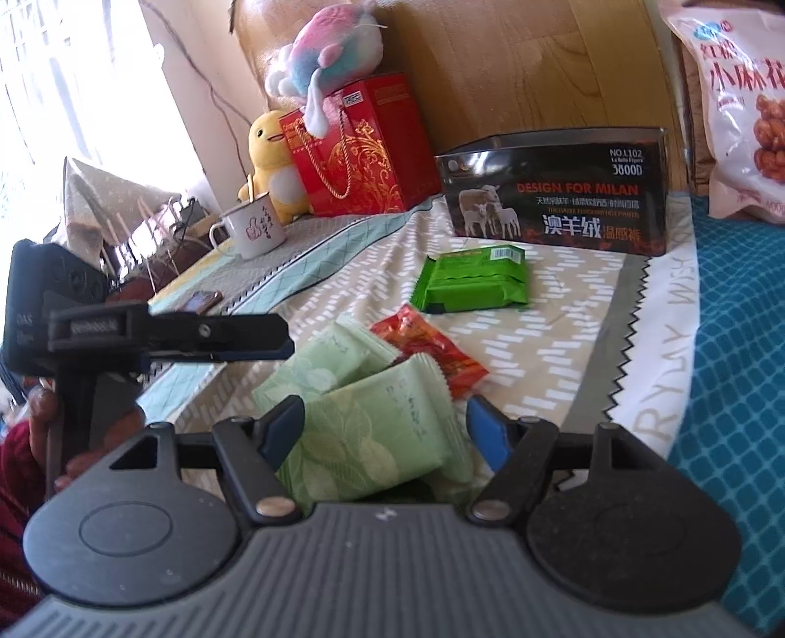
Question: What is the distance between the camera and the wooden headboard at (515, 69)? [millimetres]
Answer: approx. 353 millimetres

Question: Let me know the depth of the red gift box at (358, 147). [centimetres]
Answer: approx. 46.9 centimetres

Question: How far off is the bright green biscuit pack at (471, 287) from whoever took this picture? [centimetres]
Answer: approx. 22.6 centimetres

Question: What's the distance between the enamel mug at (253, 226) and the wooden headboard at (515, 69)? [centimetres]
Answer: approx. 42.7 centimetres

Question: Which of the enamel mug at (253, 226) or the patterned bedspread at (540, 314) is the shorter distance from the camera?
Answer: the patterned bedspread

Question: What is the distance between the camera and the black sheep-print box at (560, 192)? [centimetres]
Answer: approx. 24.0 centimetres

